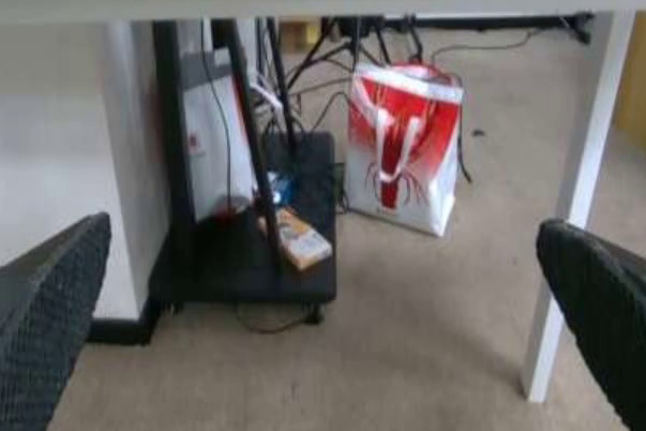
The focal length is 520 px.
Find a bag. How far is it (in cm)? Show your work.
Position in the image: (405, 105)
Endpoints: (348, 144), (456, 151)
Size in the image = √((456 − 348)² + (151 − 144)²) = 108 px
Actual size ≈ 27.9 cm
Depth = focal length × actual size / size in the image = 520 × 27.9 / 108 = 134.3 cm
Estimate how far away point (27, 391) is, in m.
0.079
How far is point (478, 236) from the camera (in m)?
1.374
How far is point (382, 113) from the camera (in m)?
1.337
